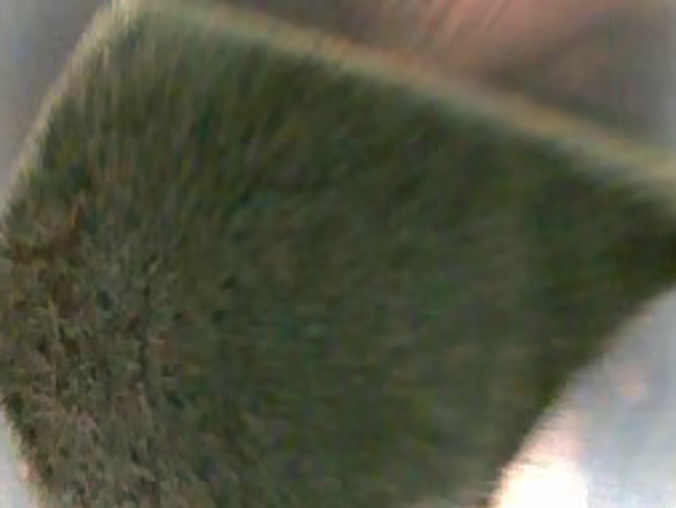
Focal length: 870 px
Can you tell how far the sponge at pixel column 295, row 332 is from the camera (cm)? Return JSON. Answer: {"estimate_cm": 10.6}
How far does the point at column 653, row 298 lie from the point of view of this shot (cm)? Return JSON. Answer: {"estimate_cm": 11.2}
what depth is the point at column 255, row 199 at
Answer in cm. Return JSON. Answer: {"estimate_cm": 10.3}
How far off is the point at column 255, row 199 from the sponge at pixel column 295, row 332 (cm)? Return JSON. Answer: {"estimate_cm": 1.7}
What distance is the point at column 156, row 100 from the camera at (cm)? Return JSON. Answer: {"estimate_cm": 10.1}
